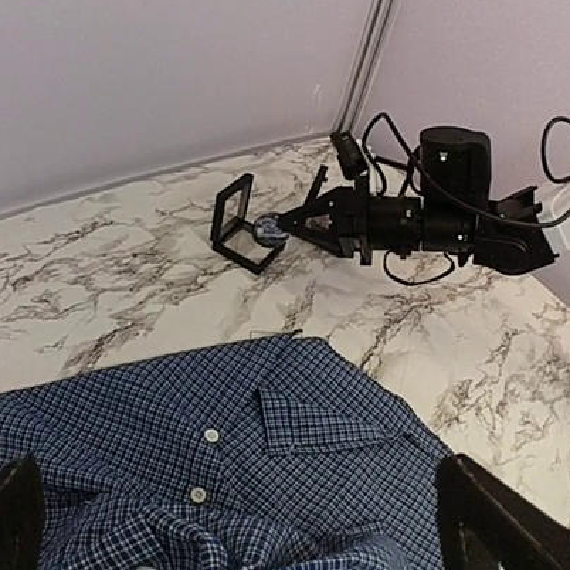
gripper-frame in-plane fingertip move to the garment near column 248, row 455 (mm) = right 10, down 238
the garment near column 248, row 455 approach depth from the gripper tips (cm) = 20.8
